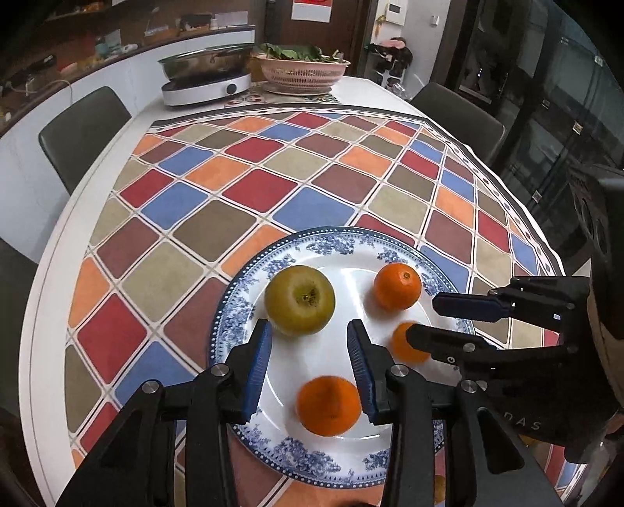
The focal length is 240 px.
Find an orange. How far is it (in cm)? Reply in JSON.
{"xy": [328, 402], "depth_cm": 11.7}
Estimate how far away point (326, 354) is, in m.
0.166
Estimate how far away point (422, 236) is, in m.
0.250
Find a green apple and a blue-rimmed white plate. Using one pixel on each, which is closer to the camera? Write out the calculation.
Green apple: pixel (300, 300), depth ≈ 14.6 cm
Blue-rimmed white plate: pixel (350, 256), depth ≈ 21.3 cm
Comparison: 14.6 < 21.3
Answer: green apple
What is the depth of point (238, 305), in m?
0.172
